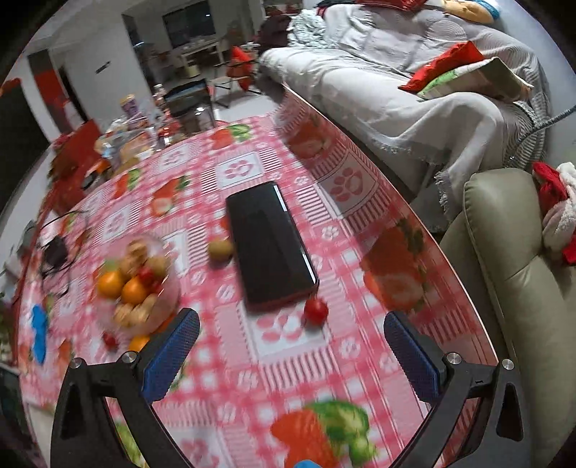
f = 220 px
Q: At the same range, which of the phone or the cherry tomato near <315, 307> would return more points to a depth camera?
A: the phone
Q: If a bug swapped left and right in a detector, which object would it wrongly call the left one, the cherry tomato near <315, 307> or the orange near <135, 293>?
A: the cherry tomato
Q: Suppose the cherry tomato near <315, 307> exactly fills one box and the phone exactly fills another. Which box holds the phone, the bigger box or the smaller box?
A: the bigger box
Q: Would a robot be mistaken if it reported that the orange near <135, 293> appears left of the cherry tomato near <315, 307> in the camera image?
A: no
